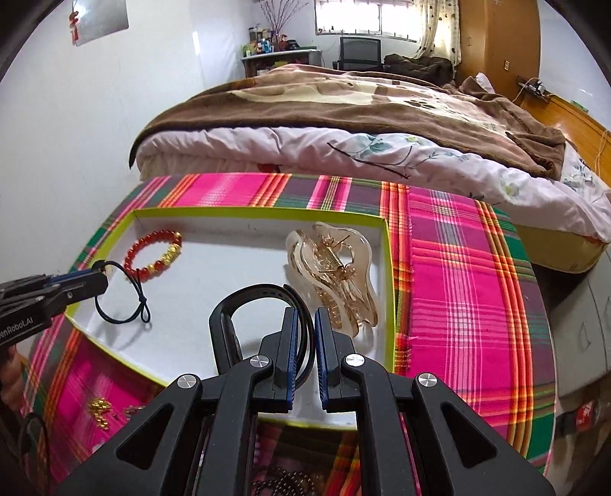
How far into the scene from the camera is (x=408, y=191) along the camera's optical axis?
0.25m

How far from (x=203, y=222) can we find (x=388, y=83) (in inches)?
61.67

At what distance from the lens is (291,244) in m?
0.17

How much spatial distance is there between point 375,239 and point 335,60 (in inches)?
103.59

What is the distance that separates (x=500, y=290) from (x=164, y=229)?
1.145ft

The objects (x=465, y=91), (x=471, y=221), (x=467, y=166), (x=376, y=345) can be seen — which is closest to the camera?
(x=376, y=345)

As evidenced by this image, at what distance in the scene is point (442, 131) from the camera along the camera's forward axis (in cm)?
54.9

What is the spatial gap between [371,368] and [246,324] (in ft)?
0.36

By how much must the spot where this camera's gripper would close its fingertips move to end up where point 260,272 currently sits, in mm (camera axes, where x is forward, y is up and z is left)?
(61, 23, 37)

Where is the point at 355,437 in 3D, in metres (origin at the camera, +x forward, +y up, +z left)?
(0.108, -0.109, -0.031)

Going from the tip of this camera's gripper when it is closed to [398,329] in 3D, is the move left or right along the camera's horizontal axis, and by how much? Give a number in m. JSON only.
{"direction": "right", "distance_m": 0.066}

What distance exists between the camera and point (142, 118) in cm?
104.1

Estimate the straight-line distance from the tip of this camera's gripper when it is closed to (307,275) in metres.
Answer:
0.03

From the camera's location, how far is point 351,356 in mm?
80

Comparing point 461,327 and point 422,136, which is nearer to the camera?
point 461,327

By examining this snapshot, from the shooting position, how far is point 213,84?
1527 millimetres

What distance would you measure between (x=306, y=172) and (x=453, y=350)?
0.48m

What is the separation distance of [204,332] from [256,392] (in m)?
0.11

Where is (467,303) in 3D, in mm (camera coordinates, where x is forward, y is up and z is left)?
(156, -39, -135)

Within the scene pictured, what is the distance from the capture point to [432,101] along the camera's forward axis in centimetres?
80.7

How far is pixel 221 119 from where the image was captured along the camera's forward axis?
57.5cm

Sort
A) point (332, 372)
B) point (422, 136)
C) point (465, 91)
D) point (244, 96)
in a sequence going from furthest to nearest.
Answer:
1. point (465, 91)
2. point (244, 96)
3. point (422, 136)
4. point (332, 372)

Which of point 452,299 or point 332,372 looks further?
point 452,299

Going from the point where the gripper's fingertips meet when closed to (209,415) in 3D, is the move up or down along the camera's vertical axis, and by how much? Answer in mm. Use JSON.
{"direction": "down", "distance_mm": 17}

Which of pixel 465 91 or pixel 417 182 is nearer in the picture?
pixel 417 182

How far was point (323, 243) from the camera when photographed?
15.0 centimetres

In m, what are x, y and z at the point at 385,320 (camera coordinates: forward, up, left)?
(0.134, -0.039, -0.050)
